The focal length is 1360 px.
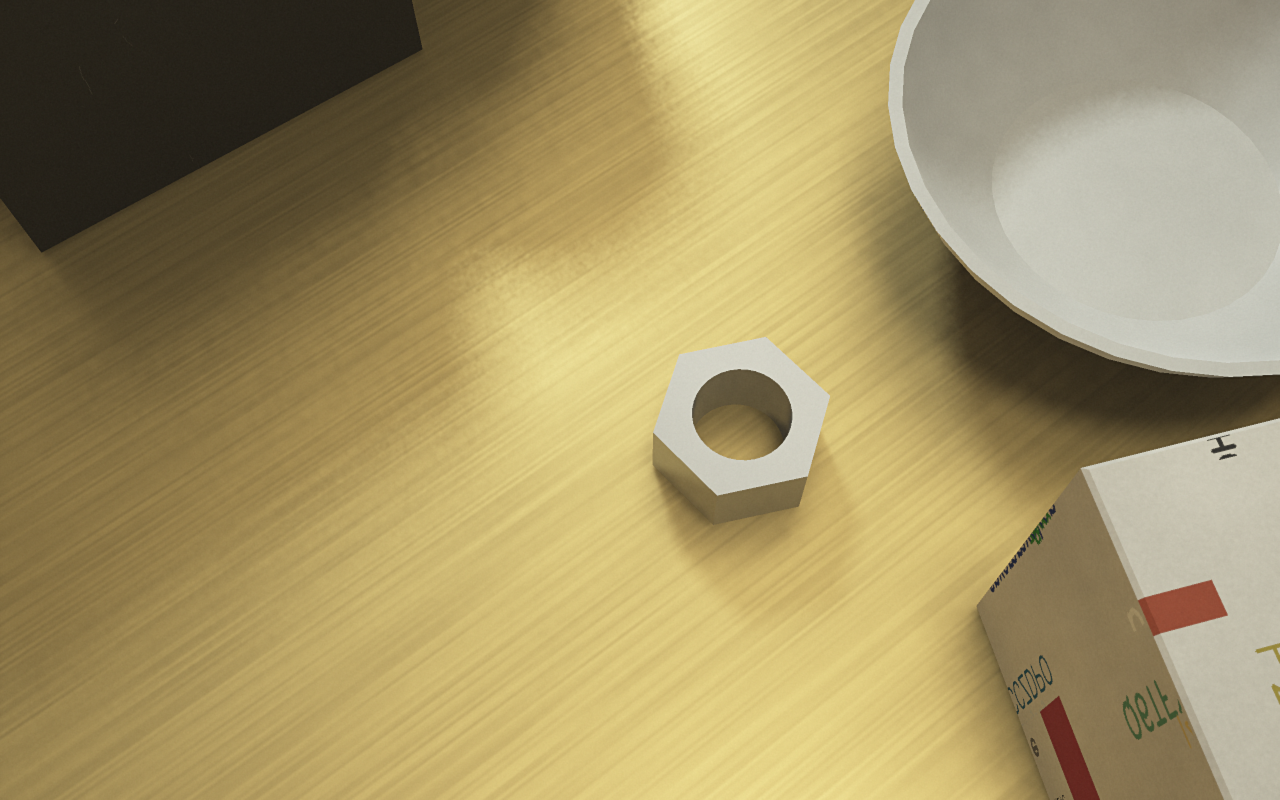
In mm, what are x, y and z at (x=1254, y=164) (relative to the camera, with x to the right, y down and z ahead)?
(143, -55, 317)

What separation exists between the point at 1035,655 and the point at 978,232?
9.9cm

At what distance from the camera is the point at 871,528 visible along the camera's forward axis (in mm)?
282

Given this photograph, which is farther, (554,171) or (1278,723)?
(554,171)

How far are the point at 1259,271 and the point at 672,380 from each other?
0.449 ft

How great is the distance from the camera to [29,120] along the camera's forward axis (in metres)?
0.279

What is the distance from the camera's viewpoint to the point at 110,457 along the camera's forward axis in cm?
29.0

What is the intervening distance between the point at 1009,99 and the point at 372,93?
0.153m

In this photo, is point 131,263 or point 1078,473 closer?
point 1078,473

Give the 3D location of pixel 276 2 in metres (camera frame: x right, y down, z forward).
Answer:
(-0.079, -0.086, 0.295)

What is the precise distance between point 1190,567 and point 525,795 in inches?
5.08

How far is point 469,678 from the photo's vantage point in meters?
0.269

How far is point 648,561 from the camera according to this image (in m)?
0.279

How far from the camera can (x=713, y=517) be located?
27.9 centimetres

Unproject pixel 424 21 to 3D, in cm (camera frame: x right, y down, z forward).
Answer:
(-5.4, -9.5, 34.0)

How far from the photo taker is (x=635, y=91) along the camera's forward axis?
331mm

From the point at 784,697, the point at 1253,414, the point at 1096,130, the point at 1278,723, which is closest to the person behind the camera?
the point at 1278,723

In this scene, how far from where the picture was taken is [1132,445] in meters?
0.290

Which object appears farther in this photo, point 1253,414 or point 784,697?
point 1253,414

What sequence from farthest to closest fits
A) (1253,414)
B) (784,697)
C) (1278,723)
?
(1253,414)
(784,697)
(1278,723)

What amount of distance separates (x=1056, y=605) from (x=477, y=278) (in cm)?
14.6

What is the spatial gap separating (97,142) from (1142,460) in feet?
0.731

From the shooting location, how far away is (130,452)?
0.290m
